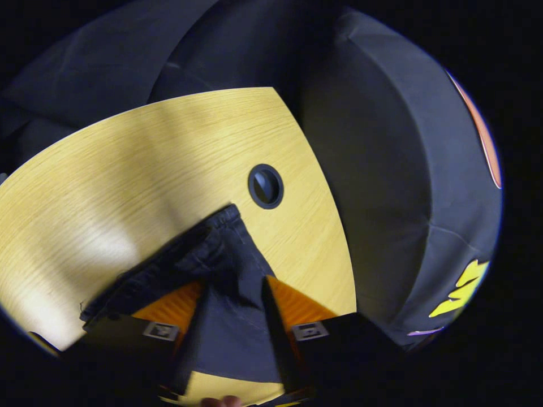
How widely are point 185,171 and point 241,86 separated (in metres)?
0.276

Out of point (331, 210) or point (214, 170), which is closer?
point (214, 170)

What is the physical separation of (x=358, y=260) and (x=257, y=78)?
0.488m

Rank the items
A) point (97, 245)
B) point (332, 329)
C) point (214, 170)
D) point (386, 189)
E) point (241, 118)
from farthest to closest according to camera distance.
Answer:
point (386, 189)
point (241, 118)
point (214, 170)
point (97, 245)
point (332, 329)

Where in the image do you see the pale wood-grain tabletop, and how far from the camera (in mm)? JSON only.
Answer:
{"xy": [106, 186], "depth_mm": 97}

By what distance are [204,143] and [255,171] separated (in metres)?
0.070

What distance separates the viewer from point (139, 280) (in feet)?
0.322

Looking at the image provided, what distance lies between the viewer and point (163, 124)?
0.136m

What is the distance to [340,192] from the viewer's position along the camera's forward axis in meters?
0.315

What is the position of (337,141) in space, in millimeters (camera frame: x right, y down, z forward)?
(108, -110, 259)

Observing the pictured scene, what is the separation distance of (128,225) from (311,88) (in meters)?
0.305

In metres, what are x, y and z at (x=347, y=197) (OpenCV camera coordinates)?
(0.139, -0.013, 0.309)

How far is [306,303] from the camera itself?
95 millimetres

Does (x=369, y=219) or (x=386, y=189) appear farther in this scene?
(x=369, y=219)

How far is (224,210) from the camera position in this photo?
6.43 inches

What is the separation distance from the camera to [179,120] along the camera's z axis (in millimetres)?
148

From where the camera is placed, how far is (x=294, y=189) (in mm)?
254

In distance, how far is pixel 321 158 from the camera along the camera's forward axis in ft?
0.986
